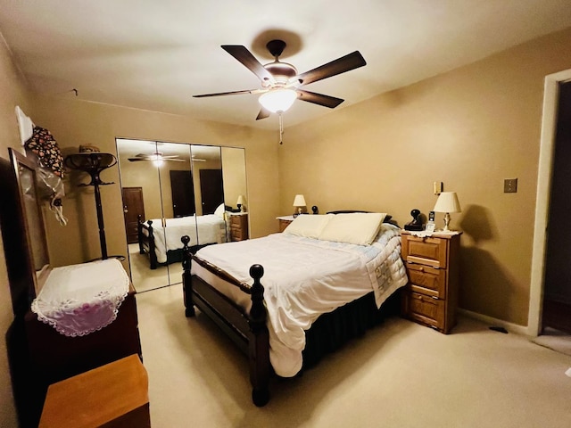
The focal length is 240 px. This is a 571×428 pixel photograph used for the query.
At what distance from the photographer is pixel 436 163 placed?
8.64 ft

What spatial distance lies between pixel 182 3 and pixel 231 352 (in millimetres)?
2573

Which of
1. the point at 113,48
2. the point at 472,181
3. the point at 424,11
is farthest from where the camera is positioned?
the point at 472,181

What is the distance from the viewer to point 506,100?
7.15ft

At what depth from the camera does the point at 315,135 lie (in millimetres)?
3969

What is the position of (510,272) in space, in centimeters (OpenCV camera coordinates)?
(211, 55, 226)

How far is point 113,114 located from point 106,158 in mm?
580

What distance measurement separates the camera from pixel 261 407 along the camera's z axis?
61.4 inches

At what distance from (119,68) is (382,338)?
3.47 metres

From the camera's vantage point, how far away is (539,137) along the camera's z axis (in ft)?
6.68

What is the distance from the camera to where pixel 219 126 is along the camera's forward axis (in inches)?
156

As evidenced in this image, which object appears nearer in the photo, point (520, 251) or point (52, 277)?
point (52, 277)

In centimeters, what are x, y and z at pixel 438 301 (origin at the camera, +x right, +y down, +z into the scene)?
(144, 83, 228)

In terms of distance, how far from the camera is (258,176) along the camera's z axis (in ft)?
14.8

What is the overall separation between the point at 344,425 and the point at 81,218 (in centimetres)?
347

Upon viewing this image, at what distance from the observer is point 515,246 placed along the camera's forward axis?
7.27 ft

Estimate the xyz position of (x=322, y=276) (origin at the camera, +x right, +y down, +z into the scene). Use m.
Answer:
(0.29, 0.49, 1.90)

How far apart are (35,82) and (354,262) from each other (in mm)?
3583

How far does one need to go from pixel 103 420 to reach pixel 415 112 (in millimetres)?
3516

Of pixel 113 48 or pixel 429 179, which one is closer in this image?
pixel 113 48

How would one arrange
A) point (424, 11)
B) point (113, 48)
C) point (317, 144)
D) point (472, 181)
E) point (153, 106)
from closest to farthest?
1. point (424, 11)
2. point (113, 48)
3. point (472, 181)
4. point (153, 106)
5. point (317, 144)

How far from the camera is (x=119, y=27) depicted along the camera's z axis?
5.45 feet
